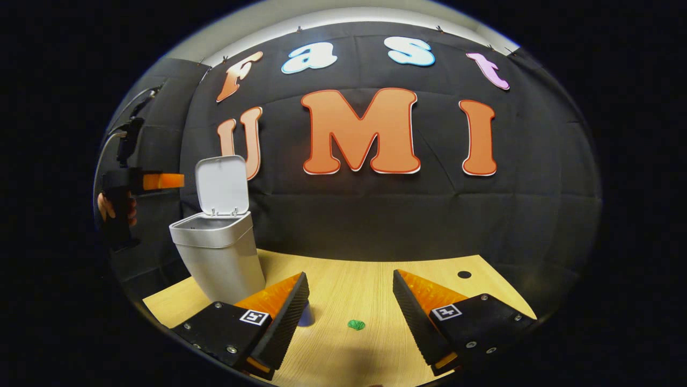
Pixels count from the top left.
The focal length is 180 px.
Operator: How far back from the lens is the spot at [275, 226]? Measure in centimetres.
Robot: 61.7 cm
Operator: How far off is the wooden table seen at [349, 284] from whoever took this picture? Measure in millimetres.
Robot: 469 mm
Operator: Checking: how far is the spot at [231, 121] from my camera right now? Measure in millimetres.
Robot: 526 mm
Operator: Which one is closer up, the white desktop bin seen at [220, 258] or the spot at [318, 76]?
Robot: the white desktop bin seen at [220, 258]
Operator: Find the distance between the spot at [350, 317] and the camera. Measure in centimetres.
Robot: 32.3 cm
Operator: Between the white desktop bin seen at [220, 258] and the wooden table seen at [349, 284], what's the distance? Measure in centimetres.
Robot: 37.6 cm
